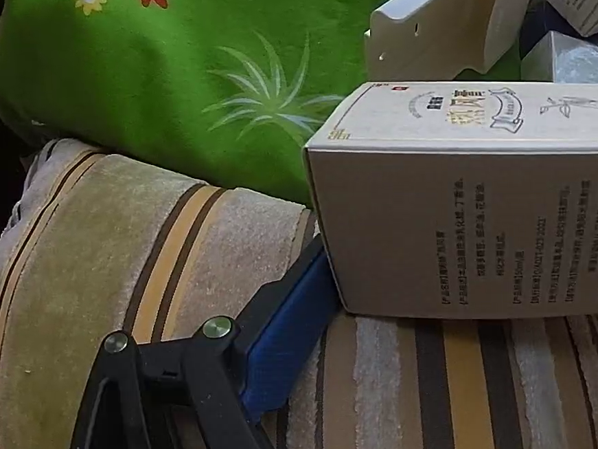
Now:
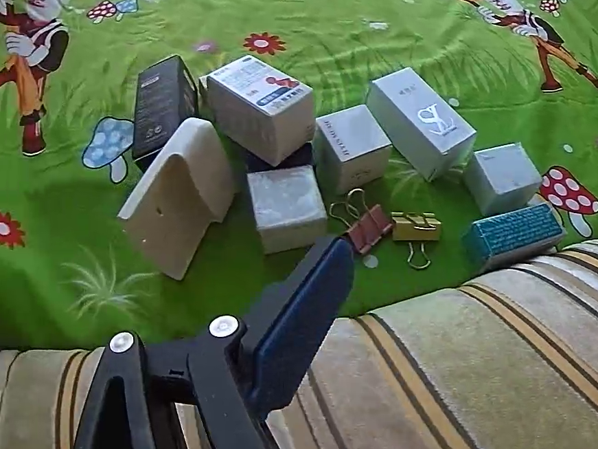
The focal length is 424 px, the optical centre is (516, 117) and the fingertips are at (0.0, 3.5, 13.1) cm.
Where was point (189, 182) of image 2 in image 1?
[486, 7]
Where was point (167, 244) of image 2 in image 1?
[402, 73]
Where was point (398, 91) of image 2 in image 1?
out of view
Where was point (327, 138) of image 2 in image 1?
out of view
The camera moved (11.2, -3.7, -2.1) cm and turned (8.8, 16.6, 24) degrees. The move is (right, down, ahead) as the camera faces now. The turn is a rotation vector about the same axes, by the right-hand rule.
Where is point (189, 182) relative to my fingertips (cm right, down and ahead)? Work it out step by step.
Same point in image 1: (486, 7)
Lens distortion: too large to triangulate
Depth by eye ≈ 18.2 cm
Right of the camera ≈ -18.2 cm
Down from the camera ≈ 3.6 cm
Offset = (right, down, depth) - fingertips = (-18.2, 3.6, 18.2) - (0.0, 3.5, 13.1) = (-18.2, 0.1, 5.1) cm
Would the fingertips close on that exact spot? no
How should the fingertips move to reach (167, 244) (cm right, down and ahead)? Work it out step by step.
Same point in image 1: (402, 73)
Lens distortion: too large to triangulate
Depth by eye ≈ 17.0 cm
Right of the camera ≈ -19.7 cm
Down from the camera ≈ 7.1 cm
Offset = (right, down, depth) - fingertips = (-19.7, 7.1, 17.0) - (0.0, 3.5, 13.1) = (-19.7, 3.6, 3.9) cm
Would the fingertips close on that exact spot? no
